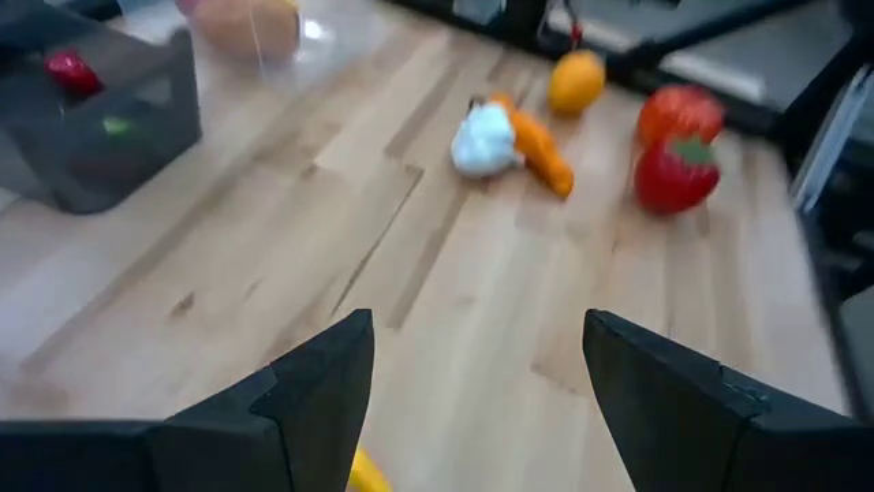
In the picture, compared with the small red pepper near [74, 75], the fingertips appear lower.
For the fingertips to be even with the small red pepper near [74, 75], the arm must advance 0.277 m.
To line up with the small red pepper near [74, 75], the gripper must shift left.
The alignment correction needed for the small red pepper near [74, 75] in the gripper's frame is 0.303 m left and 0.067 m up.
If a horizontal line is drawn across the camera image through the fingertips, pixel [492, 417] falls below it.
